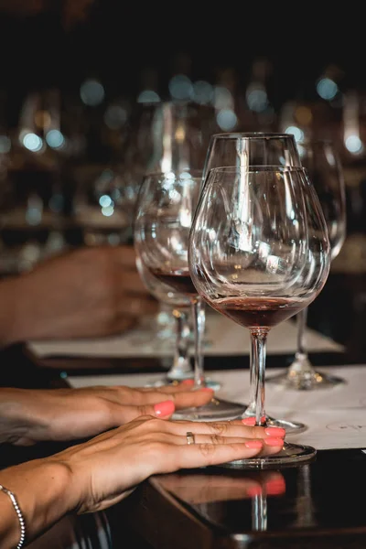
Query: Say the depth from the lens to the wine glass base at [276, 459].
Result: Around 41.2 inches.
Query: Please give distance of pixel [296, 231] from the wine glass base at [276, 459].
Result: Around 6.4 inches.
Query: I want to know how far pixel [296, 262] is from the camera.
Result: Around 41.6 inches.
